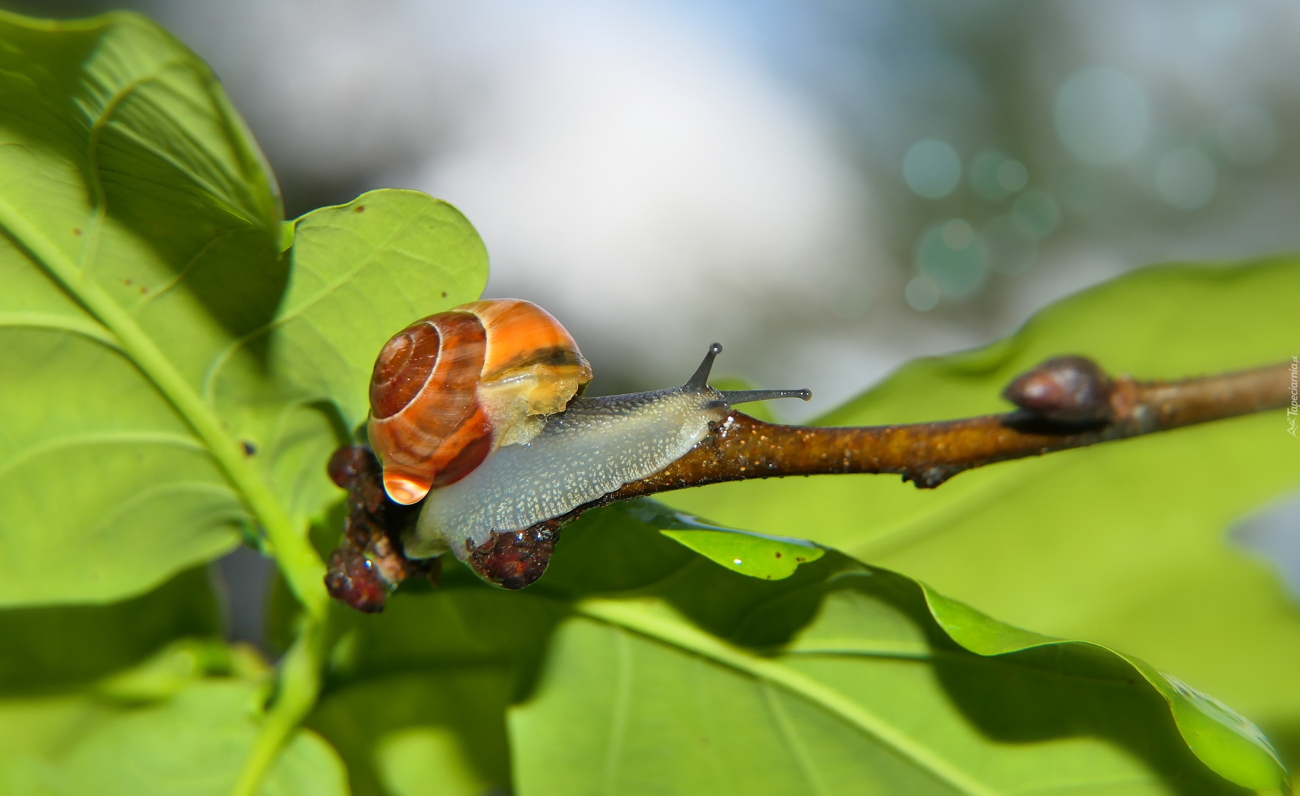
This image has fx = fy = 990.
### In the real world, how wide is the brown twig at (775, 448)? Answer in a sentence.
My estimate is 4 mm.

